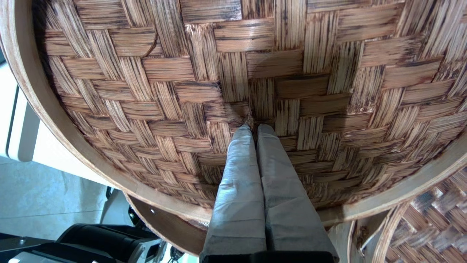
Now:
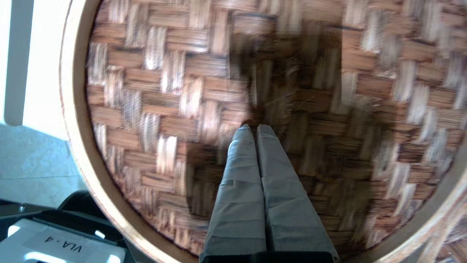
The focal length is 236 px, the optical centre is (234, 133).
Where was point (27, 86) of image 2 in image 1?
[40, 126]
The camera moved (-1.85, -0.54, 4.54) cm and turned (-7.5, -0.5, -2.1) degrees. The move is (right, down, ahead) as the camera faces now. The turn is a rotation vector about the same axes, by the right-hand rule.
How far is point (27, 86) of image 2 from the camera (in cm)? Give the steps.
Same point in image 1: (40, 126)
Lens distortion: small
With the camera's turn undone = (40, 126) rotated by (7.5, 0.5, 2.1) degrees = (42, 88)
Shift in x = 42 - 27 = 15 px
Pixels from centre = 42 - 234 = -192 px
Depth = (focal length × move right - pixels from centre × move ahead) / shift = (236 × (-1.85) - (-192) × 4.54) / 15 = (-436.6 - (-871.68)) / 15 = 435.08 / 15 = 29.0 cm
